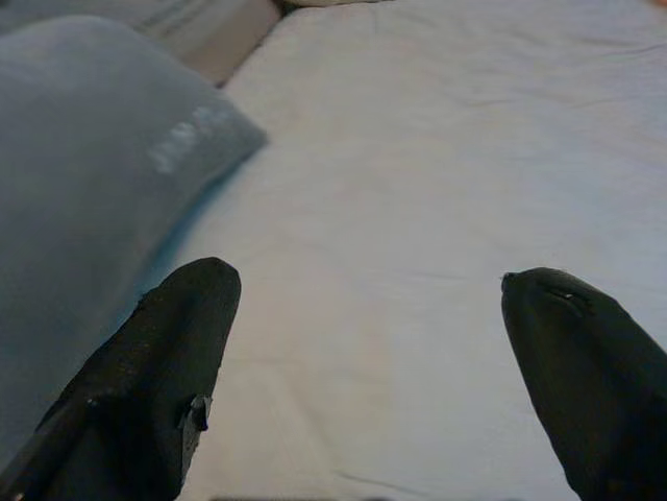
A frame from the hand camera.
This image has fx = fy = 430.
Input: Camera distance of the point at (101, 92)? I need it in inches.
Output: approximately 13.9 in
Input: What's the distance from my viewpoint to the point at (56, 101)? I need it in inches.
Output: approximately 12.7 in
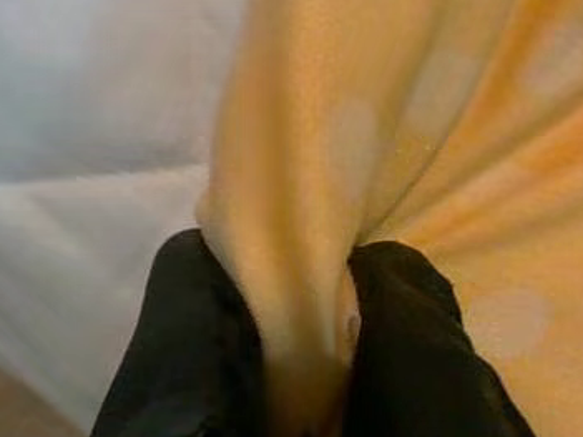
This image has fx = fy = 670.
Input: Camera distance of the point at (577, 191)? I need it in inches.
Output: approximately 3.9 in
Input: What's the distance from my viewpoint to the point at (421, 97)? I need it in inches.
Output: approximately 3.4 in
